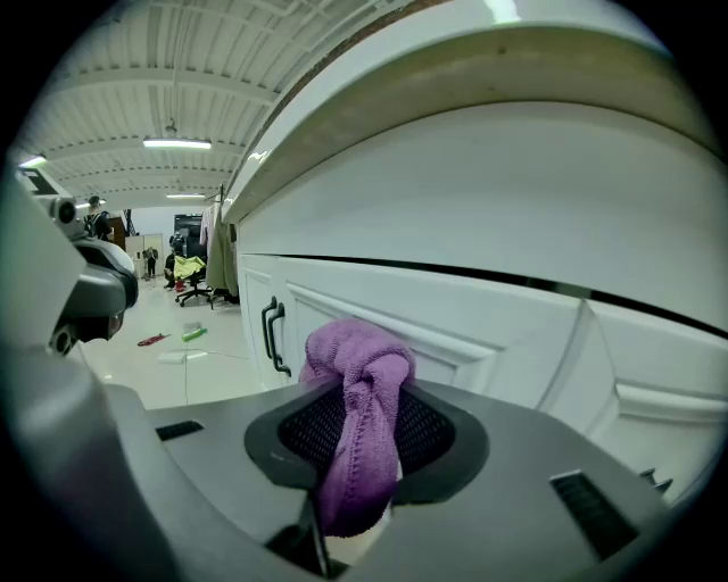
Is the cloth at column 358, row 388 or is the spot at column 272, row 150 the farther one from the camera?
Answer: Of the cloth at column 358, row 388 and the spot at column 272, row 150, the one sitting further away is the spot at column 272, row 150.
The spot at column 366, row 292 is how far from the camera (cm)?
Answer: Relative to the camera, the spot at column 366, row 292 sits at a depth of 12.1 centimetres.
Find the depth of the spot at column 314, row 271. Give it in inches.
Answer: From where the picture was taken, the spot at column 314, row 271 is about 6.3 inches away.
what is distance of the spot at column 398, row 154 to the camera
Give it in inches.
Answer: The depth of the spot at column 398, row 154 is 3.5 inches.
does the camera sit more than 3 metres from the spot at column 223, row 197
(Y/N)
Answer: N
